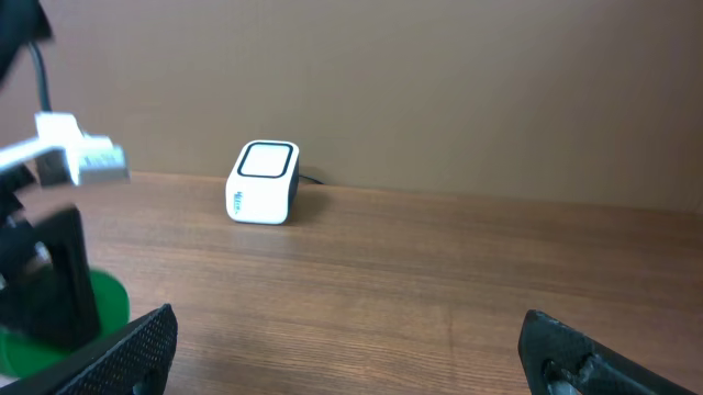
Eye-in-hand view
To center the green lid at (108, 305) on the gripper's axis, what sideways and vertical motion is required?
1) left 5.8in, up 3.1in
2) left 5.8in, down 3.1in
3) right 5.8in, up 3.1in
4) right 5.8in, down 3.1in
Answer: 2
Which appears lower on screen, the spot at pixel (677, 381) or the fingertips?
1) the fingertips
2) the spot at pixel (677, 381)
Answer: 2
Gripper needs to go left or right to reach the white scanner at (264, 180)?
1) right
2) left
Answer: 2
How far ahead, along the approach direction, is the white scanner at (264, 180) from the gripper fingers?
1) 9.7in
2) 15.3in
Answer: 2
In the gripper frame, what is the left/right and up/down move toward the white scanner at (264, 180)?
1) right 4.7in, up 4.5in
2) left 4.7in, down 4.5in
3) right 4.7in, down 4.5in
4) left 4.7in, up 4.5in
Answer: 2
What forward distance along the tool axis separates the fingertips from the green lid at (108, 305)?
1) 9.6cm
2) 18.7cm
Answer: 1
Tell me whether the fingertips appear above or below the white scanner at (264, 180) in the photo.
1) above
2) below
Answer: 2
